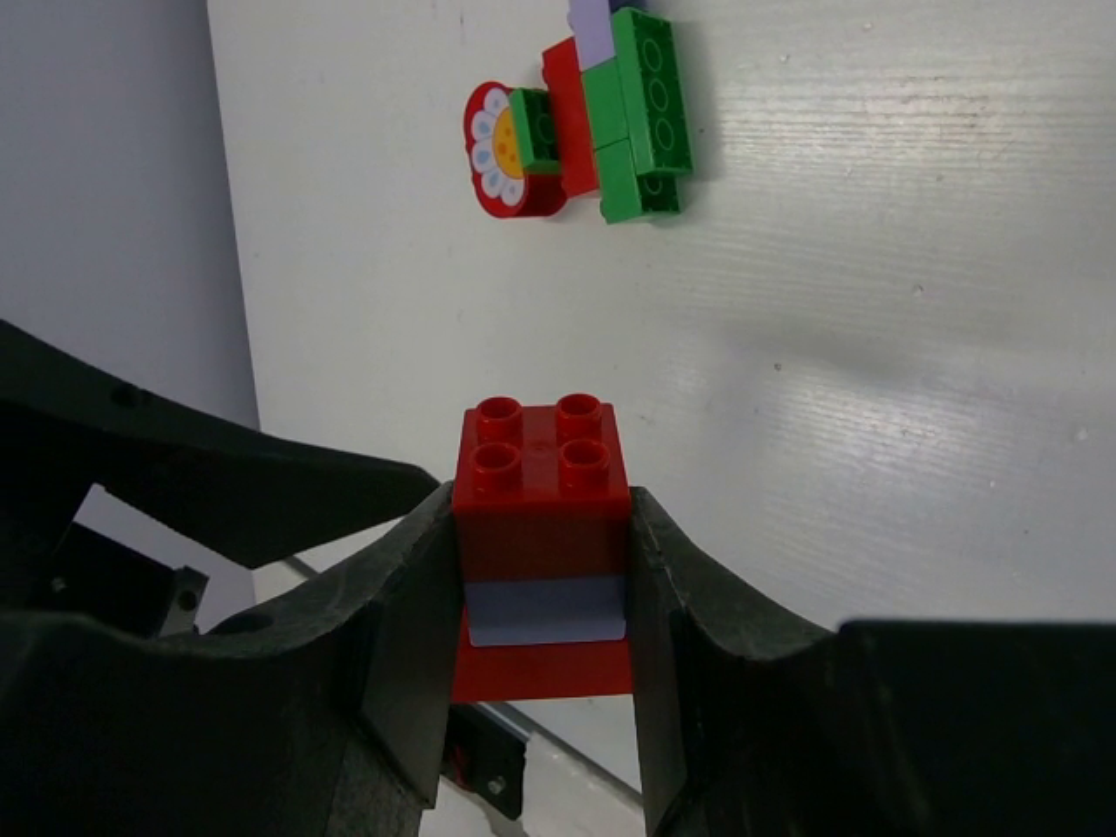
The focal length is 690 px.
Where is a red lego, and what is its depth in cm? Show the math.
Pixel: (541, 492)
Edges: (454, 491), (627, 483)
Span in the image = √((627 − 454)² + (491 − 483)²) = 173 px
True span ≈ 3.2 cm
Depth = focal length × true span ÷ span in the image = 690 × 3.2 ÷ 173 = 12.8 cm
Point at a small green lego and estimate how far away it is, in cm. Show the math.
Pixel: (532, 121)
Edges: (526, 89), (543, 173)
Span in the image = √((543 − 526)² + (173 − 89)²) = 86 px
True span ≈ 3.5 cm
Depth = focal length × true span ÷ span in the image = 690 × 3.5 ÷ 86 = 28.1 cm
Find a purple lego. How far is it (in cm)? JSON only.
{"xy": [590, 53], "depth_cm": 27.6}
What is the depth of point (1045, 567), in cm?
24.0
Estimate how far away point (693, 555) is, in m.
0.102
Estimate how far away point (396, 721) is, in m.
0.086
